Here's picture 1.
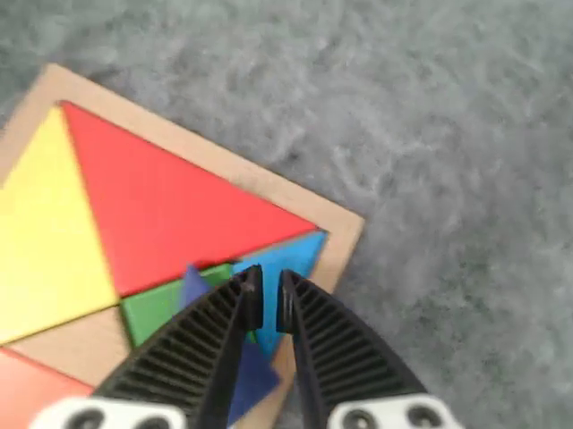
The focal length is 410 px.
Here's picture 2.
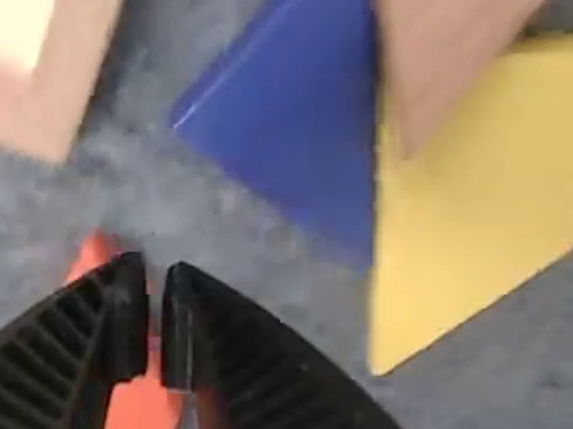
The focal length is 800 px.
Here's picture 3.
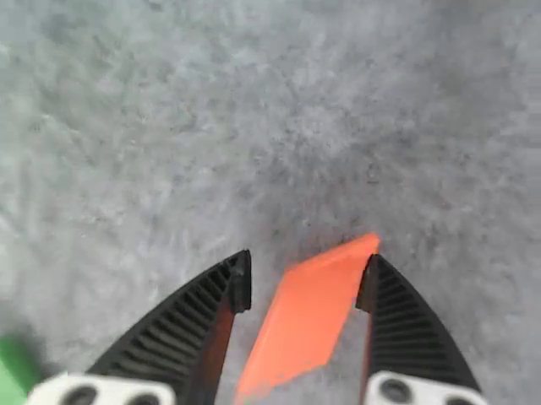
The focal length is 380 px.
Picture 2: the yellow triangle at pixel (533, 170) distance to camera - 14.4 centimetres.
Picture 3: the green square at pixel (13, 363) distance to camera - 13.5 centimetres.
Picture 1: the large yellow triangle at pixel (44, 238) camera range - 13.1 centimetres.
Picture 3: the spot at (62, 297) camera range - 14.0 centimetres.
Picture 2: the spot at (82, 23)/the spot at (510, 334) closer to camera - The spot at (82, 23).
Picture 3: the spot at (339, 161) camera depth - 14.0 centimetres.
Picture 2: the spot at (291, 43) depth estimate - 12.8 centimetres.
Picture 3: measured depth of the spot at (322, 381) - 15.2 centimetres.
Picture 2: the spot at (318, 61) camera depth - 13.0 centimetres.
